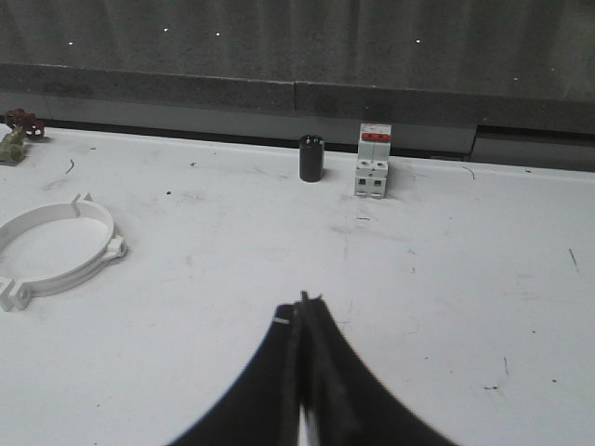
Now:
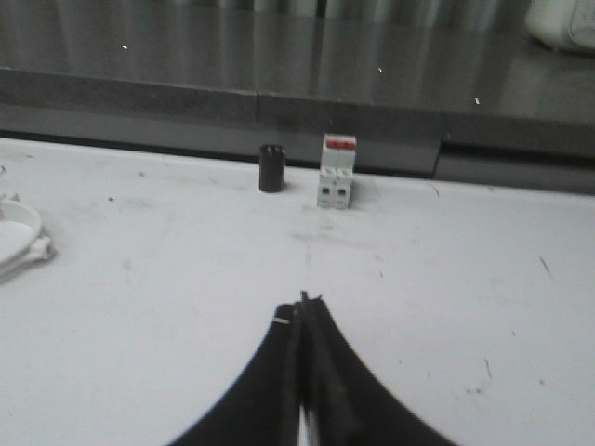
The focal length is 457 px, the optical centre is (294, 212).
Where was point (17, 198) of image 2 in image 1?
[89, 198]
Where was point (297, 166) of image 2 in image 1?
[335, 151]
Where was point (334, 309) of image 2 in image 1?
[369, 306]
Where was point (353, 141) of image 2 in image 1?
[388, 132]
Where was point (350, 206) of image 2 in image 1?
[386, 195]
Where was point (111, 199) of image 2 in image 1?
[168, 192]
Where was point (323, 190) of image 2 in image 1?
[360, 181]
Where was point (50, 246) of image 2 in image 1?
[123, 244]
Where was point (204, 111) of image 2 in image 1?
[246, 101]
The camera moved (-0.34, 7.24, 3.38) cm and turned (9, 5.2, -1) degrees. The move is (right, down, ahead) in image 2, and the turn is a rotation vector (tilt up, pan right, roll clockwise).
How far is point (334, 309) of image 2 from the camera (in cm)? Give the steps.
In image 1: (369, 306)
Lens distortion: small
With the camera's turn undone = (369, 306) rotated by (-9, -5.2, 1) degrees = (327, 384)
Parallax in y = 384 - 309 = 75 px
Pixels from centre = 384 - 212 = 172 px
Depth = (focal length * move down - pixels from centre * move ahead) / parallax = (457 * 7.24 - 172 * 3.38) / 75 = (3308.68 - 581.36) / 75 = 2727.32 / 75 = 36.4 cm
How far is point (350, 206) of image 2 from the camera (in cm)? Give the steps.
In image 1: (386, 195)
Lens distortion: small
With the camera's turn undone = (386, 195) rotated by (-9, -5.2, 1) degrees = (344, 268)
Parallax in y = 268 - 206 = 62 px
Pixels from centre = 268 - 212 = 56 px
Depth = (focal length * move down - pixels from centre * move ahead) / parallax = (457 * 7.24 - 56 * 3.38) / 62 = (3308.68 - 189.28) / 62 = 3119.4 / 62 = 50.3 cm
